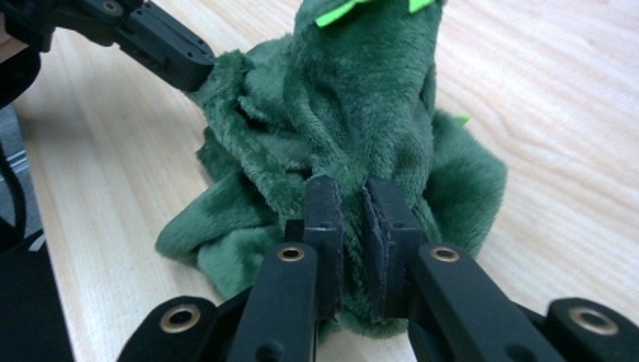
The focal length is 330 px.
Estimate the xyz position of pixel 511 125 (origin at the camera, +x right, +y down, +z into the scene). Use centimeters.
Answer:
(11.5, -3.3, 19.4)

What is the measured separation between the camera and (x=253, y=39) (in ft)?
0.895

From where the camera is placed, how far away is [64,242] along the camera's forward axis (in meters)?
0.186

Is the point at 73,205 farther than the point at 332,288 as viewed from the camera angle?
Yes

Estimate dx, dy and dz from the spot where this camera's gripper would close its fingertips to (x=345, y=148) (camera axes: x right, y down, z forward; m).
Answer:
(0.000, -0.020, 0.000)

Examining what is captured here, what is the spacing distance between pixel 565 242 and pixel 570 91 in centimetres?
10.7

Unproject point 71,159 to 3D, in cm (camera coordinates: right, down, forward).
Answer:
(-16.8, -1.6, 22.1)

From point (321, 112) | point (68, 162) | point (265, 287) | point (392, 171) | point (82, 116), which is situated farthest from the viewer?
point (82, 116)

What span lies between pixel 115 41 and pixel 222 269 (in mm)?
118

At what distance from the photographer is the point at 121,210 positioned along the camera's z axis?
19.3cm

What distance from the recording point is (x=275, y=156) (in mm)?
131

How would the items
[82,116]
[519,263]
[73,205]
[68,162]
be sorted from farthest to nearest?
[82,116] > [68,162] > [73,205] > [519,263]

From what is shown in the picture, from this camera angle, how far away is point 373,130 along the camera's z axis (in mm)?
104

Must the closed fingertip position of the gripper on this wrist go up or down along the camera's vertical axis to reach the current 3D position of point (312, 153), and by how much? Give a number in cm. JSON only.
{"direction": "up", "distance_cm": 1.8}

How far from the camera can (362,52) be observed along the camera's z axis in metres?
0.115

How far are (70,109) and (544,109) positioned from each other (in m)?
0.334

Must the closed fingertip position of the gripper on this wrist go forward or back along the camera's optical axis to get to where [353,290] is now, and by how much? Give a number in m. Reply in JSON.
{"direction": "back", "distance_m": 0.019}

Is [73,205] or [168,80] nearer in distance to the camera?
[168,80]

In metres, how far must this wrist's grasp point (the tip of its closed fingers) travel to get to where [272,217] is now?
0.032

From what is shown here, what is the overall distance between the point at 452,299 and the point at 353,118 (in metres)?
0.071

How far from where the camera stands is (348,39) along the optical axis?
12.1cm

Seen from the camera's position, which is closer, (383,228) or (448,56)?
(383,228)

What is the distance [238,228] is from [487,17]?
0.836 ft

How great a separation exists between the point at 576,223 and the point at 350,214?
0.431 ft

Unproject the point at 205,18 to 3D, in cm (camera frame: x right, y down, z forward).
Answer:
(-10.4, -15.1, 30.0)

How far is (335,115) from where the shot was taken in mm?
121

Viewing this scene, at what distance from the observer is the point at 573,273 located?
14.5 cm
